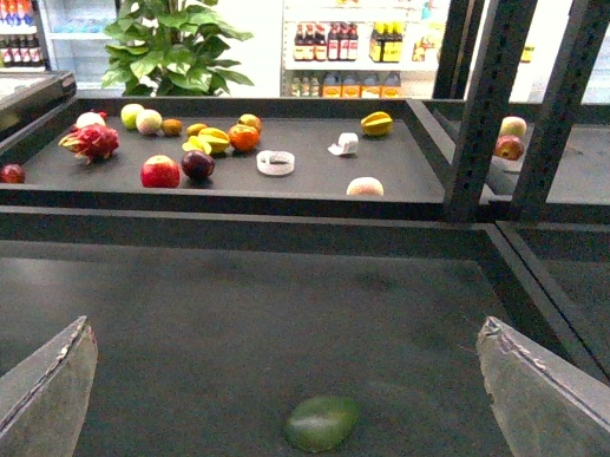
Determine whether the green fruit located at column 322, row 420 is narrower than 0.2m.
yes
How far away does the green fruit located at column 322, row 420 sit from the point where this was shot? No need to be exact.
21in
